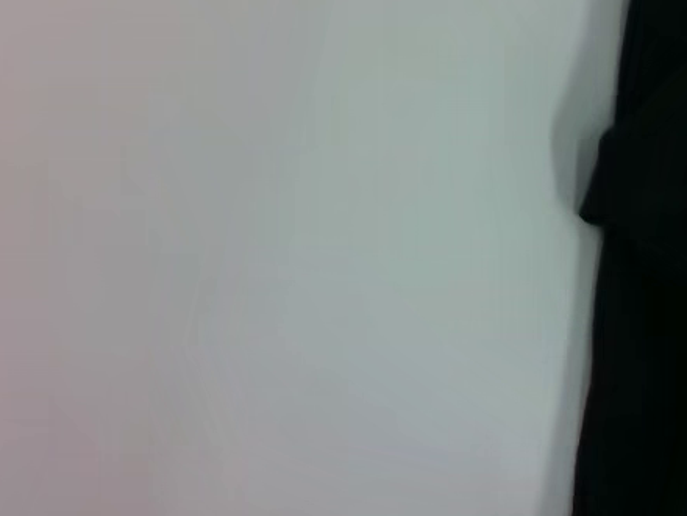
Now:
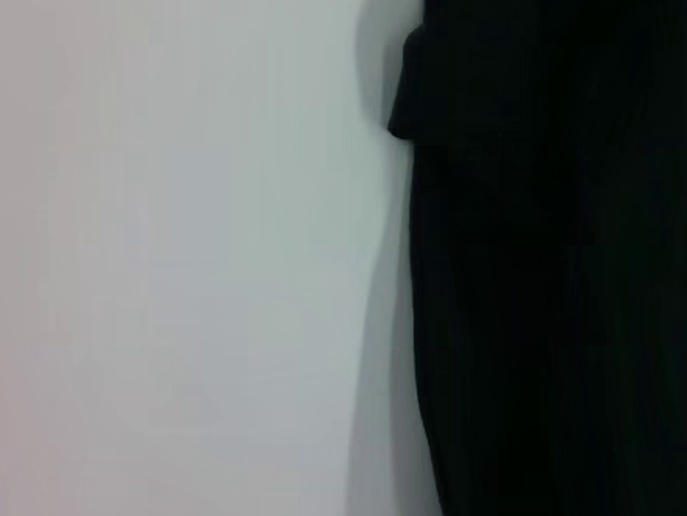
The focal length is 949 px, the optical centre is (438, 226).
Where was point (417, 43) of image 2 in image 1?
[603, 180]
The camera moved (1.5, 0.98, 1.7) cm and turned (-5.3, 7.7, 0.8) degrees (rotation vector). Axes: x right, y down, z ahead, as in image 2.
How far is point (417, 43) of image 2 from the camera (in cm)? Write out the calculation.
Match in image 1: (603, 180)
Lens distortion: small
Without the rotation = (603, 180) rotated by (5.3, -7.7, -0.8) degrees = (473, 91)
Shift in x = 473 - 417 = 56 px
Pixels from centre = 473 - 438 = 35 px
Depth = (focal length · move right - pixels from centre · move ahead) / shift = (949 · 1.5 - 35 · 1.7) / 56 = (1423.5 - 59.5) / 56 = 1364 / 56 = 24.4 cm
